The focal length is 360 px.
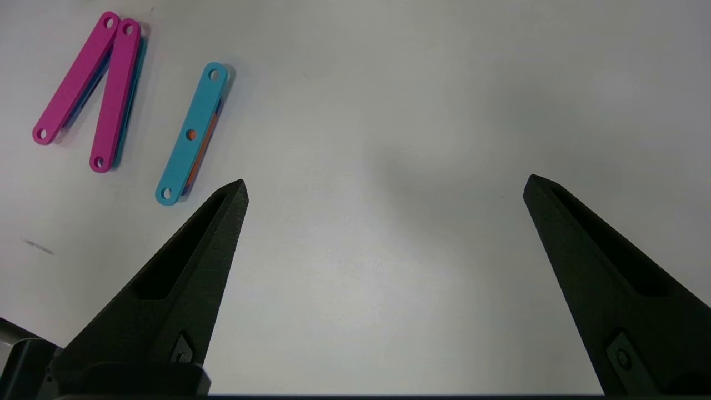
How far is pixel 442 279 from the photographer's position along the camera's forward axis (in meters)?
0.254

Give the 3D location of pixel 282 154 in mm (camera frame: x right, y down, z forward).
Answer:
(-59, -39, 280)

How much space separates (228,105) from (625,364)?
0.290 metres

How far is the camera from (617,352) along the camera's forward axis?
0.077 meters

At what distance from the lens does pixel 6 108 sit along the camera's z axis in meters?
0.329

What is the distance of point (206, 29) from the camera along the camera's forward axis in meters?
0.295

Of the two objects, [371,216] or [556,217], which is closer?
[556,217]

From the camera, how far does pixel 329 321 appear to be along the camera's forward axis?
268 mm

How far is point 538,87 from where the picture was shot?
24.9 centimetres

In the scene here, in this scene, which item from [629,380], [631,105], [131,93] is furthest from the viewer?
[131,93]

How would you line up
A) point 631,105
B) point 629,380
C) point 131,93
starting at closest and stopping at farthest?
point 629,380, point 631,105, point 131,93

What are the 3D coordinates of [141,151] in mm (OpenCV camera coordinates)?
(-183, -45, 303)

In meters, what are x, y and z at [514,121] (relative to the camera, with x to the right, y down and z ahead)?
(0.109, -0.058, 0.250)

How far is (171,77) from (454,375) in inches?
12.60

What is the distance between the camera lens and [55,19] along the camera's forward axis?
0.323m

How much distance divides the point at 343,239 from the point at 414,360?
0.100 m

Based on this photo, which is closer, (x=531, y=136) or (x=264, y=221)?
(x=531, y=136)

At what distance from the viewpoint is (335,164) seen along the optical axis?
0.272 metres

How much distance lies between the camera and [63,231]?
31.5 centimetres

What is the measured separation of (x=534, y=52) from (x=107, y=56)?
1.128 feet

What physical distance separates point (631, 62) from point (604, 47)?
0.065 feet

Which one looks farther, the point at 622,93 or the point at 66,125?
the point at 66,125

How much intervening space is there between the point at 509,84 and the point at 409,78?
70 millimetres
